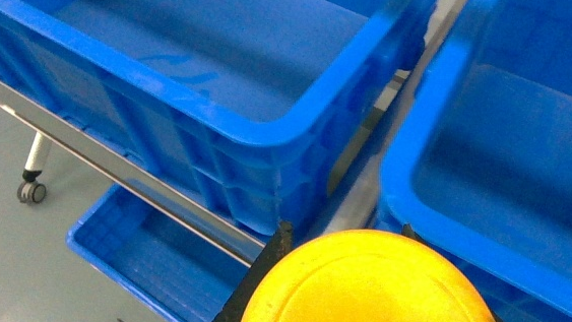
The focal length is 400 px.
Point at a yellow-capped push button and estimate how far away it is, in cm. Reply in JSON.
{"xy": [372, 313], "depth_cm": 6.6}
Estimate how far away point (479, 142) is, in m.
0.408
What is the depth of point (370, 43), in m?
0.253
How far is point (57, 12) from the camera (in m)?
0.490
